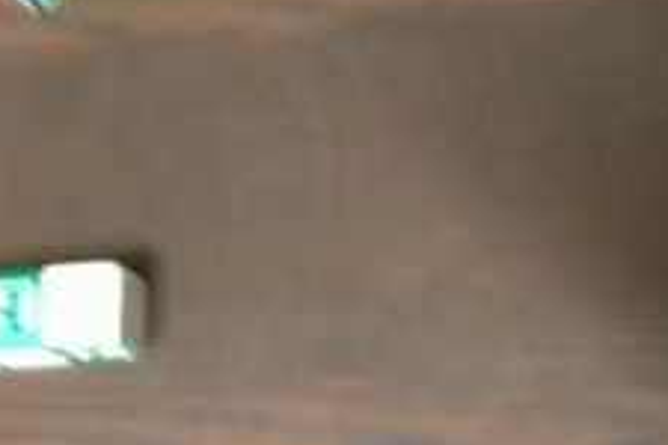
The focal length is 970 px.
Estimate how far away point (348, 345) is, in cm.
37.2
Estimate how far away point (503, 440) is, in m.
0.353
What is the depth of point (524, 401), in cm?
35.6
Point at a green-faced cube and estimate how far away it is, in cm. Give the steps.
Location: (13, 318)
Opposite edges: (15, 270), (22, 367)
Size in the image = √((22 − 15)² + (367 − 270)²) = 97 px
True size ≈ 3.7 cm
Distance from the camera = focal length × true size / size in the image = 970 × 3.7 / 97 = 37.0 cm
